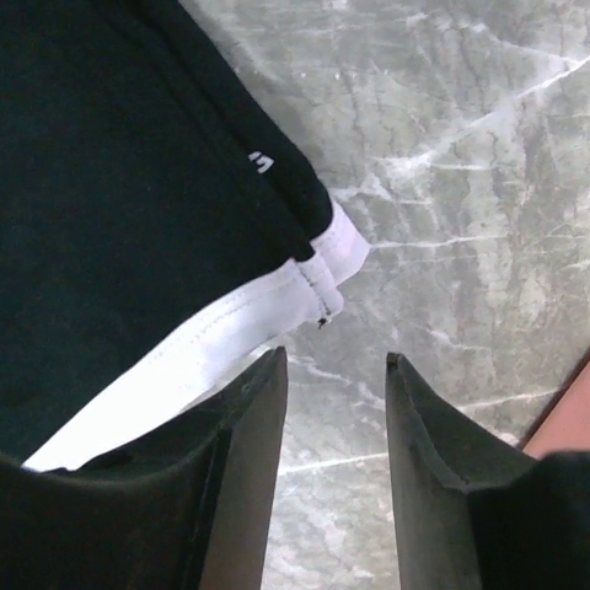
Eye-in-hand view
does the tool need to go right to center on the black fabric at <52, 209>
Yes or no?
No
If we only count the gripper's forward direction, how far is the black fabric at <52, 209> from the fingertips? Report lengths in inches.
0.3 in ahead.
